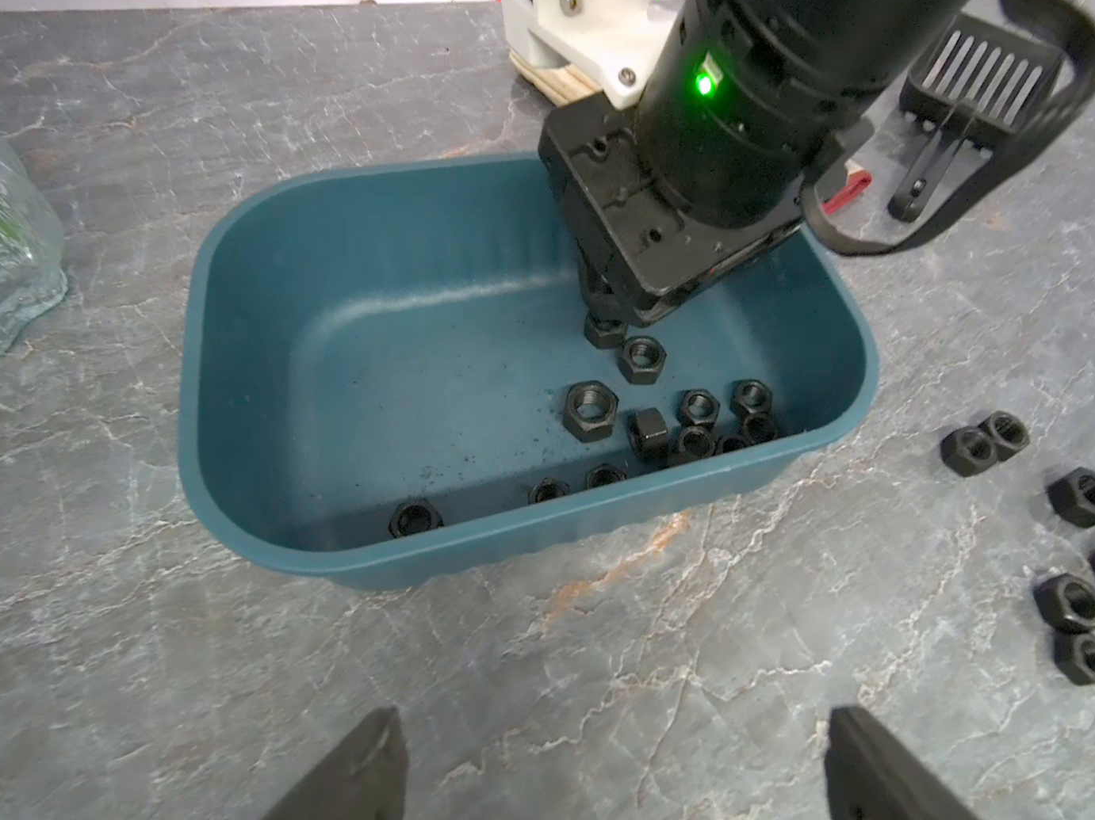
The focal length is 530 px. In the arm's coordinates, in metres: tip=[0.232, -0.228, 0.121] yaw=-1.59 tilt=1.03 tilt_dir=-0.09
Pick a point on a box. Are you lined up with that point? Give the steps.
Box: pixel (453, 393)
Spot straight below the gripper: (568, 762)
Gap right in the picture ≈ -0.061 m
Gap up in the picture ≈ 0.142 m
Picture right, in the arm's axes = (cos(yaw), sin(yaw)) = (cos(-1.59), sin(-1.59)) = (-0.019, -1.000)
Picture up, in the arm's axes = (-sin(yaw), cos(yaw)) = (1.000, -0.019)
Move = gap right * picture right + gap up * picture up = -0.061 * (-0.019, -1.000) + 0.142 * (1.000, -0.019) = (0.143, 0.058) m
Goal = tip + move = (0.232, -0.228) + (0.143, 0.058) = (0.375, -0.170) m
Distance to move = sqrt(0.143^2 + 0.058^2) = 0.154 m
Lined up (within 0.02 m)? 0.154 >= 0.02, so no
